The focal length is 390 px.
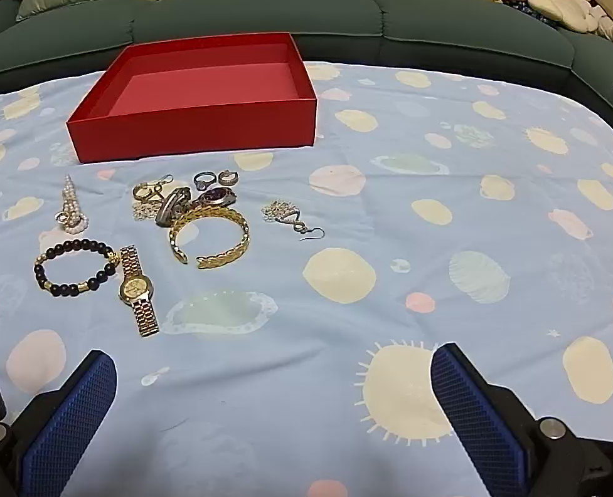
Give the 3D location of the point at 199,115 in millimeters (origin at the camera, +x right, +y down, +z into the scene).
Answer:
(-94, -119, 320)

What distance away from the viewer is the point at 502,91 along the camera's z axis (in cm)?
50.6

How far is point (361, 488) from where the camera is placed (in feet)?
0.537

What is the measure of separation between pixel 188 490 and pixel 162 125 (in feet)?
0.963

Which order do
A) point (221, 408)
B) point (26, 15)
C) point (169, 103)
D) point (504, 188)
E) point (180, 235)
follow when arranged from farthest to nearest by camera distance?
point (26, 15)
point (169, 103)
point (504, 188)
point (180, 235)
point (221, 408)

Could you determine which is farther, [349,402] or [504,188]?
[504,188]

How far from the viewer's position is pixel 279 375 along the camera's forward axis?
205 mm

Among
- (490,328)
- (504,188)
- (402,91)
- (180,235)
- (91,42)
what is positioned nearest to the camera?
(490,328)

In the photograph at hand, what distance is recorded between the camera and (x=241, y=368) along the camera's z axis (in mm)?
206

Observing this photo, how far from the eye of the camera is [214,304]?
0.235 m

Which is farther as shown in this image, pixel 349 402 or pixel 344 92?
pixel 344 92

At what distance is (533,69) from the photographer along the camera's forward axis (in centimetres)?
97.3

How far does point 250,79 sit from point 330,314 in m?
0.369

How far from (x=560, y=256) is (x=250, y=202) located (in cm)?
26.6

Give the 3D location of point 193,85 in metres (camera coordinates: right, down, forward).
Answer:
(-0.146, -0.215, 0.462)

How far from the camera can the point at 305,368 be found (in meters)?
0.209

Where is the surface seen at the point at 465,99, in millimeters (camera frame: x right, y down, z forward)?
(221, -200, 469)

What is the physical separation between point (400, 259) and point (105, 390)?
8.54 inches

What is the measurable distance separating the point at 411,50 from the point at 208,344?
1030 mm

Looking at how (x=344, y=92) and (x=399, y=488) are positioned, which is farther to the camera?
(x=344, y=92)

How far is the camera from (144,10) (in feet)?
3.019

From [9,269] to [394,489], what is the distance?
12.26 inches

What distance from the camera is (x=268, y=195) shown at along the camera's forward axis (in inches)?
12.31
